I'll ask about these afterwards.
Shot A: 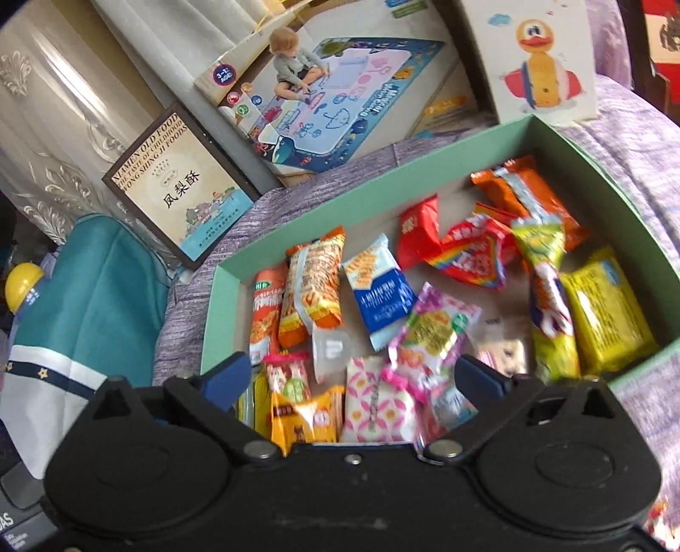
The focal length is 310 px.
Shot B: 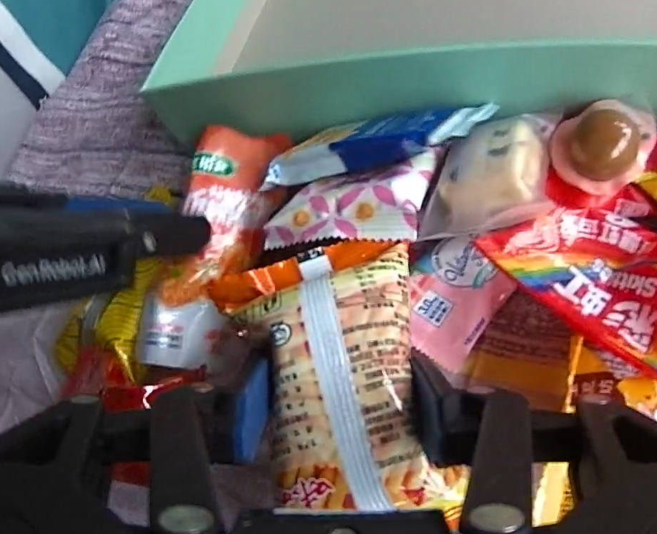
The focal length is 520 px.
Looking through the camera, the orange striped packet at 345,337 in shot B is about 13.0 cm away.
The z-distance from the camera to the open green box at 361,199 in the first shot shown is 30.1 cm.
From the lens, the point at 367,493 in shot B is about 11.3 cm away.
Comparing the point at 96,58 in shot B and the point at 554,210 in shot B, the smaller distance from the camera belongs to the point at 554,210 in shot B.
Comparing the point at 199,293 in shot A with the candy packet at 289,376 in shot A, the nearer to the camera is the candy packet at 289,376 in shot A.
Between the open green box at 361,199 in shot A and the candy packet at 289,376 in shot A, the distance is 17.7 cm.
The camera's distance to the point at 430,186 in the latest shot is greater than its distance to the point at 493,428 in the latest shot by 10.8 cm.
